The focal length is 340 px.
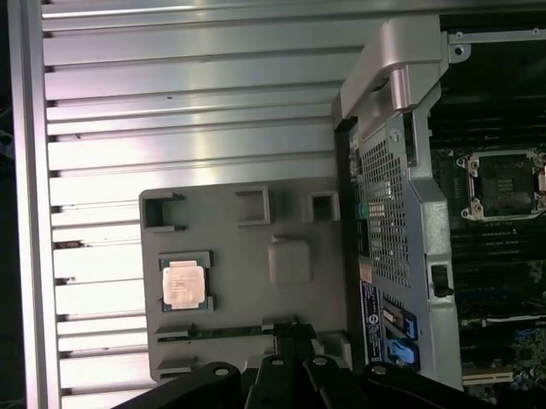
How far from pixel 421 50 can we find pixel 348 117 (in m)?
0.109

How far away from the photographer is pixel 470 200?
14.13 inches

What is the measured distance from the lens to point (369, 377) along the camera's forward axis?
105mm

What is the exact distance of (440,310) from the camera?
0.673ft

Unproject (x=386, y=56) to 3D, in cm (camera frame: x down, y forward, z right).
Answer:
(-9.8, 21.6, 7.4)

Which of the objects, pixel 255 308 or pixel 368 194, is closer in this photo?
pixel 368 194

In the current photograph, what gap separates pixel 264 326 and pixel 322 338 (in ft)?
0.212

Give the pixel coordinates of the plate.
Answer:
(247, 229)

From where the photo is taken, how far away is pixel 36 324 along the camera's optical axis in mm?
362

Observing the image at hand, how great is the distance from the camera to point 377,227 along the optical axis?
0.962 ft

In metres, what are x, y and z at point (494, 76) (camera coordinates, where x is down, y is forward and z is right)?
(-0.115, 0.289, 0.192)

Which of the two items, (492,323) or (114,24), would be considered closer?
(492,323)

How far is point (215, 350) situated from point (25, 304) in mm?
212

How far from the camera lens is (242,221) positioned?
0.366 meters

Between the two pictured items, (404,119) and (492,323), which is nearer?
(404,119)

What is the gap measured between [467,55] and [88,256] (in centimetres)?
39.3

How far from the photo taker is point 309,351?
0.132 m

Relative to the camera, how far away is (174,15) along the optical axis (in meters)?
0.380
